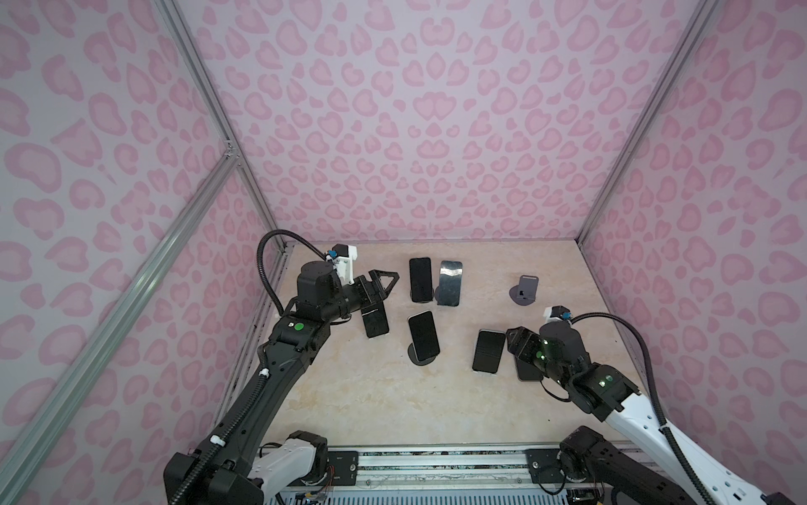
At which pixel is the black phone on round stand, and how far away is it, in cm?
(422, 326), 83.7 cm
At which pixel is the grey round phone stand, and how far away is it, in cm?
(524, 293), 102.7 cm
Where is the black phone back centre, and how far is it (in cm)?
(420, 270), 99.5 cm
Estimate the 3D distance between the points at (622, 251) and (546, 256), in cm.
24.3
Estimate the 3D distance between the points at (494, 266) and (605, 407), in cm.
68.5
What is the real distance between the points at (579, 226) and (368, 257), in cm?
82.9
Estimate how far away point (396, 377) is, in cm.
89.1
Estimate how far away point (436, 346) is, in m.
0.879
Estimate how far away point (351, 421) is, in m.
0.821
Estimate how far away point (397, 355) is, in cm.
93.5
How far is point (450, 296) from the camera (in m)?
1.016
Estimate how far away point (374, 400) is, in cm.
85.3
